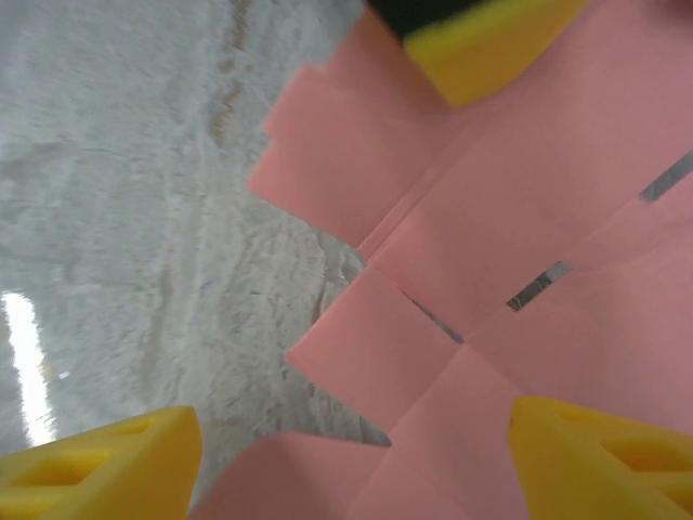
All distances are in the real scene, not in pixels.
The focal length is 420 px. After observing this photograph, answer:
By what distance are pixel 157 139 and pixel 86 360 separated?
9.0cm

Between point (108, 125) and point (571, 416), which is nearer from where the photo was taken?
point (571, 416)

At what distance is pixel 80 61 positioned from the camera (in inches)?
7.06

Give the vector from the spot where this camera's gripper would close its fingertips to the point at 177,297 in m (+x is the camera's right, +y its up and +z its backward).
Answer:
(-0.063, 0.022, -0.060)

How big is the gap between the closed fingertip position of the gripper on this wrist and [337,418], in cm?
6.1

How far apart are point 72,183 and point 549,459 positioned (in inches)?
7.00

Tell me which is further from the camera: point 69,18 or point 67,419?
point 69,18

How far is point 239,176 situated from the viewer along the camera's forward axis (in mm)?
175

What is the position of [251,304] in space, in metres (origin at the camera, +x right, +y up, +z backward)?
(-0.036, -0.017, -0.158)

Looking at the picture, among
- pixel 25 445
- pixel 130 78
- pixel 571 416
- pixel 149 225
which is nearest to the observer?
pixel 571 416

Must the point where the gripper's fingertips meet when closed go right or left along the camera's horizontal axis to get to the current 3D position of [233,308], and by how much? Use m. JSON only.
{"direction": "left", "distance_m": 0.043}

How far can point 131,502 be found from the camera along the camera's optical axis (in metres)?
0.067

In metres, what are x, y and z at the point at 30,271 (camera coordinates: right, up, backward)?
(-0.111, -0.004, -0.147)

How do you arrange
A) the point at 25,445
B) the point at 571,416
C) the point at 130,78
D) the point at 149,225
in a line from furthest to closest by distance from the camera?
the point at 130,78 → the point at 149,225 → the point at 25,445 → the point at 571,416

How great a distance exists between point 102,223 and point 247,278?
0.058 metres

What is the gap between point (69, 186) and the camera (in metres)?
0.160

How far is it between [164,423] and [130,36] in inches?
7.15

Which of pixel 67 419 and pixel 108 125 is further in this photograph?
pixel 108 125

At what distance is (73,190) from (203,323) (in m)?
0.072

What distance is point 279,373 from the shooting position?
152 millimetres

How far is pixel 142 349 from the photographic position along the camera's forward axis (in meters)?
0.145

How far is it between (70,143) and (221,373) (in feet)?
0.359

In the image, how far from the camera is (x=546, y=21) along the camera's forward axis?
0.072 metres

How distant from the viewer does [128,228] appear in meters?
0.159

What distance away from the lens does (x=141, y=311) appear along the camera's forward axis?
0.150 meters

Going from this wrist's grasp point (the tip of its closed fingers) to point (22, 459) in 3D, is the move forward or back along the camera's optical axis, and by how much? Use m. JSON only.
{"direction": "back", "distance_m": 0.025}

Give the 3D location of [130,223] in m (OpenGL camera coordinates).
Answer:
(-0.083, 0.014, -0.160)
